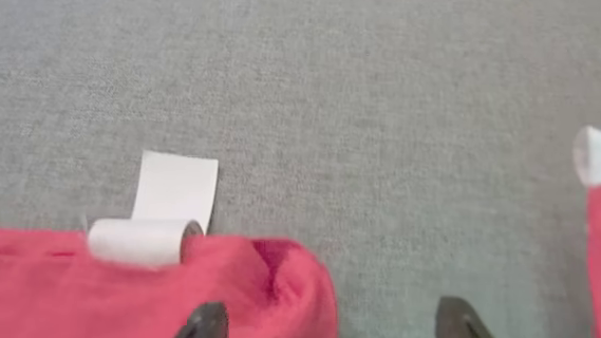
Along the camera's viewing axis, the spot at column 30, row 248 is 16.0 cm out.
Along the camera's viewing axis, the spot at column 111, row 263 is 15.1 cm out.
Along the camera's viewing axis, the spot at column 204, row 153 is 18.8 cm out.
